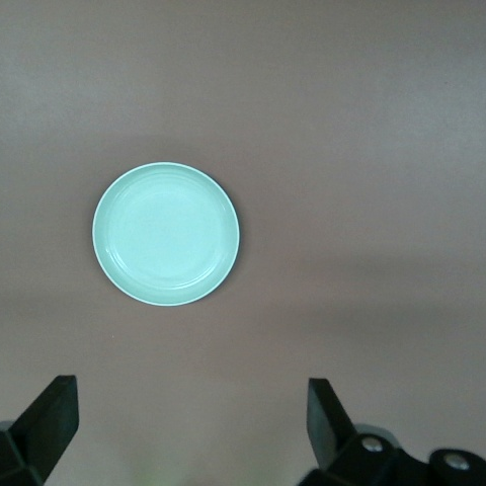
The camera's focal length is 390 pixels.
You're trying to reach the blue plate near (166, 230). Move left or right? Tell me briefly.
To line up with the blue plate near (166, 230), the gripper must shift left.
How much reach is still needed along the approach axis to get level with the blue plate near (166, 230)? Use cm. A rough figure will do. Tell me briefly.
The along-axis distance from the fingertips to the blue plate near (166, 230) works out to 40cm.
